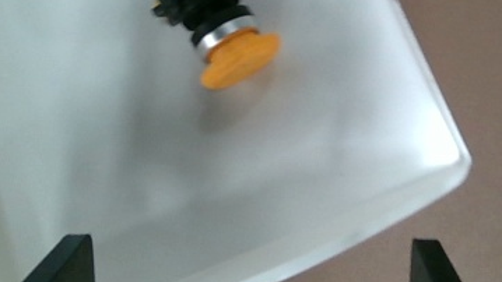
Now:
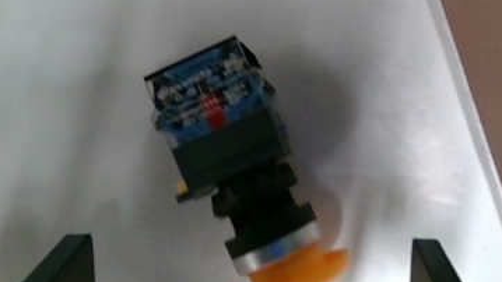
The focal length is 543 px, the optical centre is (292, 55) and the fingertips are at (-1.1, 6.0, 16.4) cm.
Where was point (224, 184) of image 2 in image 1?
out of view
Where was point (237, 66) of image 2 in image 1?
out of view
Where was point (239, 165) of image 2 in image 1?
out of view
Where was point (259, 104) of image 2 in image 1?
out of view
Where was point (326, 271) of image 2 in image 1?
[266, 47]
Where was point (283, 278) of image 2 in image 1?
[233, 52]
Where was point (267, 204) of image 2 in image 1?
[216, 6]
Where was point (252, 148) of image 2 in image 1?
out of view
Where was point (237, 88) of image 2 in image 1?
out of view
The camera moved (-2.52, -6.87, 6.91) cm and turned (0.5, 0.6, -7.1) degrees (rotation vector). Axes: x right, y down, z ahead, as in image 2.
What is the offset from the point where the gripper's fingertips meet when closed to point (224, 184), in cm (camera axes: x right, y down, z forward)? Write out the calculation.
Same point in image 1: out of view, so can't triangulate
Depth ≈ 16.5 cm
Right of the camera = (x - centre x) · depth / focal length = (224 - 292) · 16.5 / 543 = -2.1 cm
Down from the camera = (y - centre y) · depth / focal length = (184 - 55) · 16.5 / 543 = 3.9 cm
Offset = (right, down, depth) - fingertips = (-2.1, 3.9, 16.5) - (-1.1, 6.0, 16.4) = (-1.0, -2.1, 0.1) cm
Is that point where the fingertips would close? no
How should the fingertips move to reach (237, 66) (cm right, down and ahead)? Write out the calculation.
Same point in image 1: out of view, so can't triangulate
Depth ≈ 16.9 cm
Right of the camera = (x - centre x) · depth / focal length = (237 - 292) · 16.9 / 543 = -1.7 cm
Down from the camera = (y - centre y) · depth / focal length = (66 - 55) · 16.9 / 543 = 0.3 cm
Offset = (right, down, depth) - fingertips = (-1.7, 0.3, 16.9) - (-1.1, 6.0, 16.4) = (-0.6, -5.7, 0.5) cm
Is that point where the fingertips would close? no
